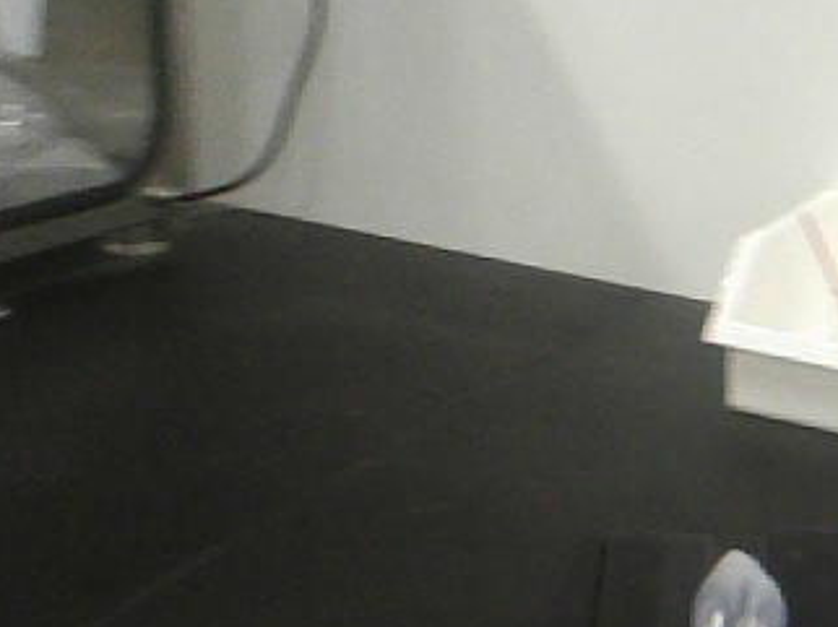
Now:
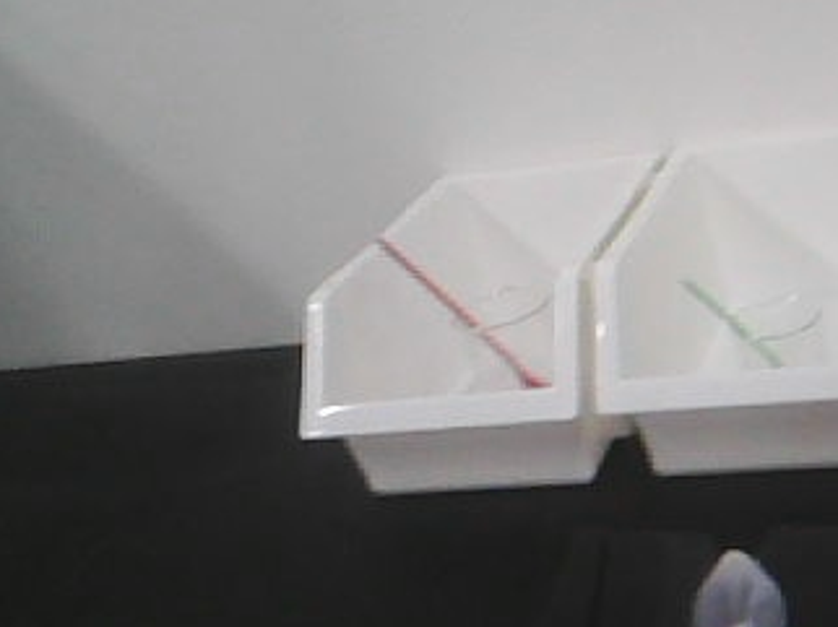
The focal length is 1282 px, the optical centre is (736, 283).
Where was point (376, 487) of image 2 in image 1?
[732, 402]
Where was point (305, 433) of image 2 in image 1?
[708, 337]
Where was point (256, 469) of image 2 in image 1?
[635, 360]
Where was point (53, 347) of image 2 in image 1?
[458, 230]
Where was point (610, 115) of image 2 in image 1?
out of view
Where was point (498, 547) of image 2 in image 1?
out of view
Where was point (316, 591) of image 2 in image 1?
[696, 451]
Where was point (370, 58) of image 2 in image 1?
[808, 79]
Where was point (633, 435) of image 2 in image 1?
out of view
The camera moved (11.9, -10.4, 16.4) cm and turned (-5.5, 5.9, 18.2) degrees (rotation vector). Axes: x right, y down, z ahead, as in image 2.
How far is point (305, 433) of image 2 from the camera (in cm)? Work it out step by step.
Match in image 1: (708, 337)
Lens distortion: small
Corrected for the turn = (708, 337) rotated by (5.5, -5.9, -18.2) degrees = (576, 243)
Shift in x = 576 - 305 = 271 px
Pixels from centre = 576 - 736 = -160 px
Depth = (focal length · move right - pixels from centre · move ahead) / shift = (1282 · 11.9 - (-160) · 16.4) / 271 = (15255.8 - (-2624)) / 271 = 17879.8 / 271 = 66.0 cm
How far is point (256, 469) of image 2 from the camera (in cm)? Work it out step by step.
Match in image 1: (635, 360)
Lens distortion: small
Corrected for the turn = (635, 360) rotated by (5.5, -5.9, -18.2) degrees = (513, 288)
Shift in x = 513 - 256 = 257 px
Pixels from centre = 513 - 736 = -223 px
Depth = (focal length · move right - pixels from centre · move ahead) / shift = (1282 · 11.9 - (-223) · 16.4) / 257 = (15255.8 - (-3657.2)) / 257 = 18913 / 257 = 73.6 cm
